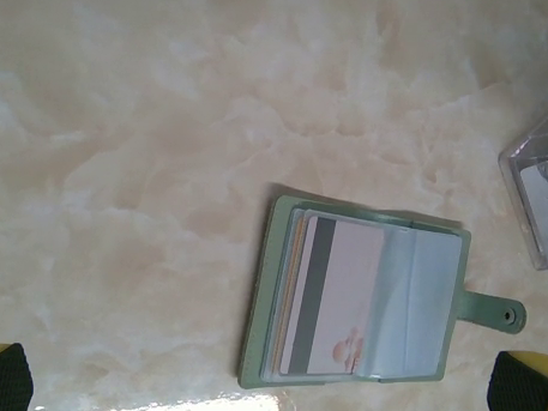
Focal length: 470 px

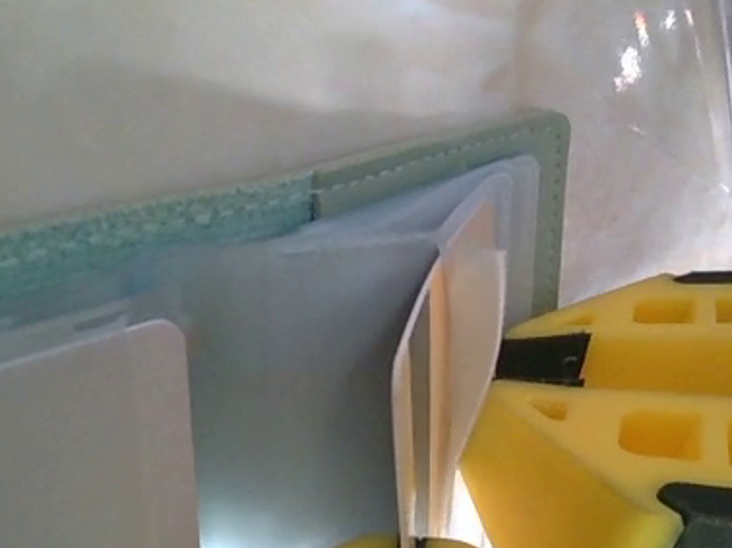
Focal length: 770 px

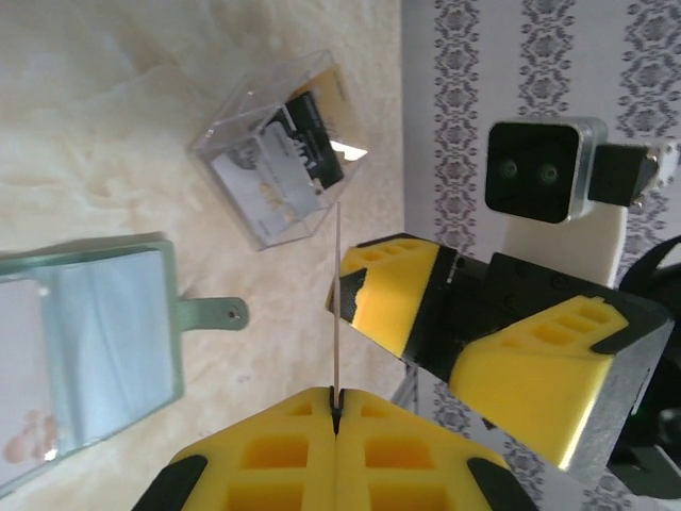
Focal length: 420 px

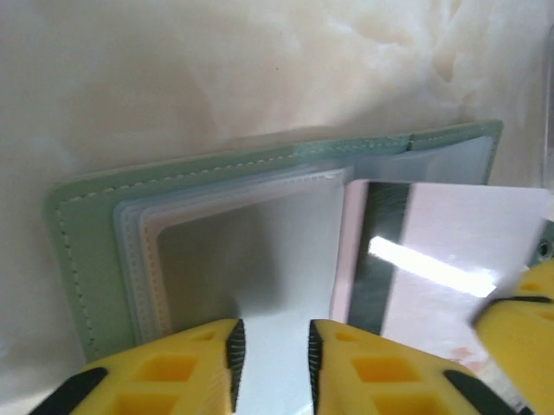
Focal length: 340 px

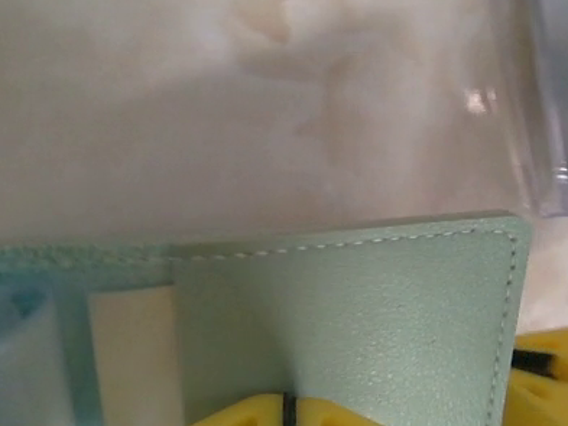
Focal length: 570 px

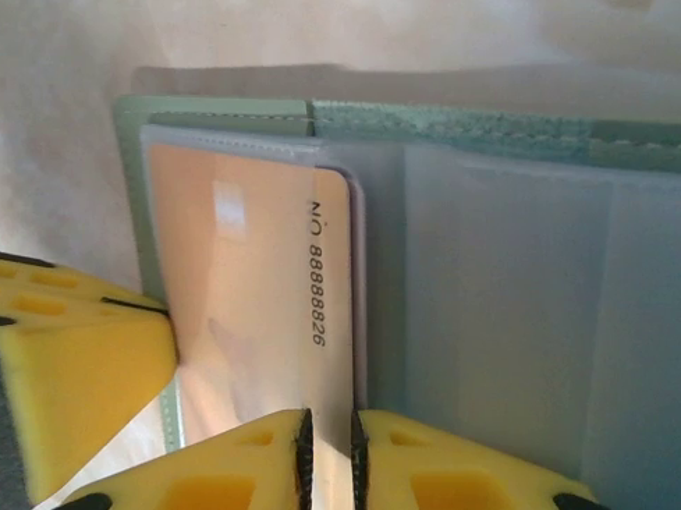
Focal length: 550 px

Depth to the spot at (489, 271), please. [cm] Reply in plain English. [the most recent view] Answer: About 7.2 centimeters.
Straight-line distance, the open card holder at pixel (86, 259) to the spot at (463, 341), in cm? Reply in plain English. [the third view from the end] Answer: The distance is about 11.9 centimeters.
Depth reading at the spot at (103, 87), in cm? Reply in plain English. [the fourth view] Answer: It's roughly 6.5 centimeters from the lens.
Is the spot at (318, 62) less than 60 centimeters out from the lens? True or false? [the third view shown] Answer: True
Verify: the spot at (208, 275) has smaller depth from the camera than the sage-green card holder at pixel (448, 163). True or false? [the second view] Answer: True
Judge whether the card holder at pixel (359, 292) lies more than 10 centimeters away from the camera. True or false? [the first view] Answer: True
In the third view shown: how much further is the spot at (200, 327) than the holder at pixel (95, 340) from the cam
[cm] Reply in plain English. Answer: Looks like 6.3 centimeters.
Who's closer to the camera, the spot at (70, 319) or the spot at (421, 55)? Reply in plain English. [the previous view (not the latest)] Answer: The closer one is the spot at (70, 319).
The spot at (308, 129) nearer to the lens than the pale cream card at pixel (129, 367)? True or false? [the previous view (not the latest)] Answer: False
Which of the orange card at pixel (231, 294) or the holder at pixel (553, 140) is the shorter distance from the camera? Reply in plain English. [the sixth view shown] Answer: The holder is nearer the lens.
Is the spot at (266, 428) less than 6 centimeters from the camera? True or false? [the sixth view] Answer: False
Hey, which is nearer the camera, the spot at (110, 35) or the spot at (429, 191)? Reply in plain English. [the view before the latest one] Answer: The spot at (110, 35).
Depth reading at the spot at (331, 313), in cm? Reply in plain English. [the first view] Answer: Close to 26.7 centimeters.
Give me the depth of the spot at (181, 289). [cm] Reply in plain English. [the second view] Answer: Roughly 8.7 centimeters.
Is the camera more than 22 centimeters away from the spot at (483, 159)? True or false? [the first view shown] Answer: True
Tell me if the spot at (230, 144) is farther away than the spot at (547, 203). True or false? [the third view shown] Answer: True
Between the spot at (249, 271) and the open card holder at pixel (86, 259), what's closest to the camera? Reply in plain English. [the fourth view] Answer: The open card holder at pixel (86, 259), it seems.
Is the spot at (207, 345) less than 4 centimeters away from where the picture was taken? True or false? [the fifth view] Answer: False
